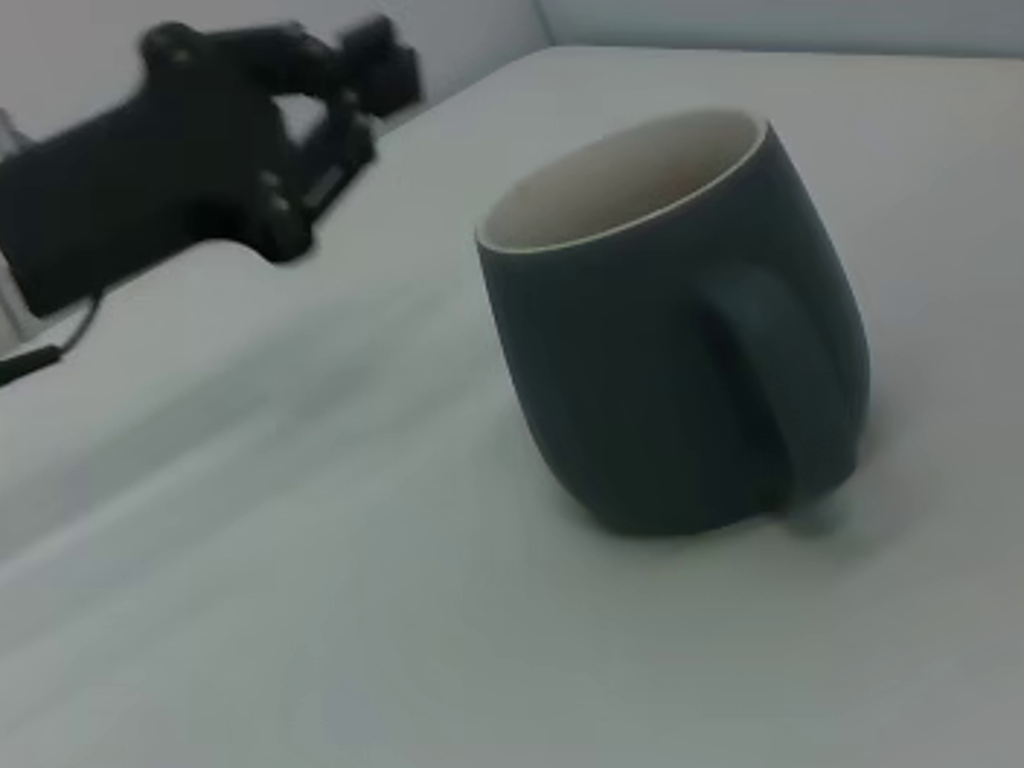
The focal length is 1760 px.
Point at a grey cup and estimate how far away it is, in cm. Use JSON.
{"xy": [673, 306], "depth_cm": 42.4}
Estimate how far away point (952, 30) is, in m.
0.678
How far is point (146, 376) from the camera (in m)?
0.740
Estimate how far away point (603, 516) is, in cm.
47.9
